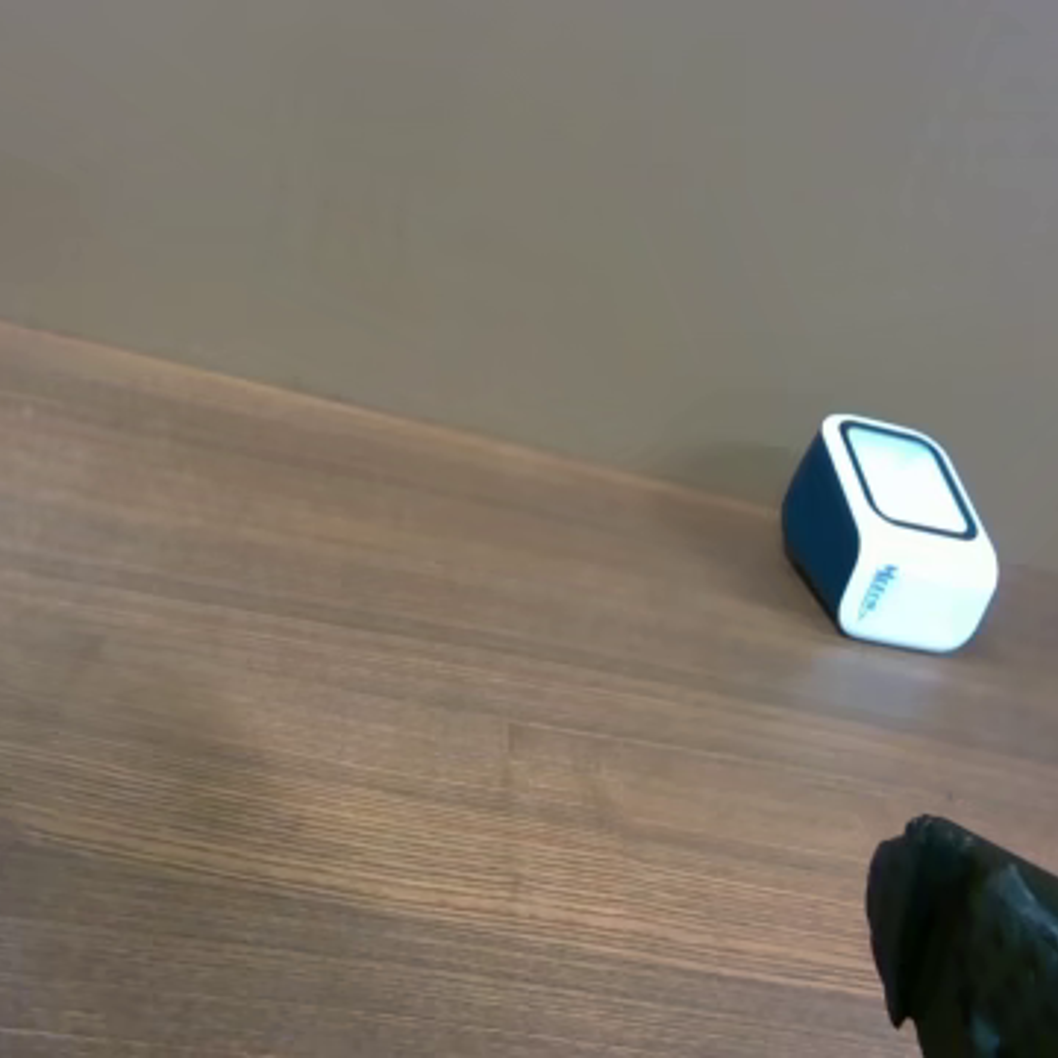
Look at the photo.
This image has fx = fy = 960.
- From this photo, how wide is the white barcode scanner seen at (883, 527)? Give it in millimeters. Leave out the unit.
= 121
- What is the depth value of the white barcode scanner seen at (883, 527)? Give it in millimeters. Leave out the unit.
= 515
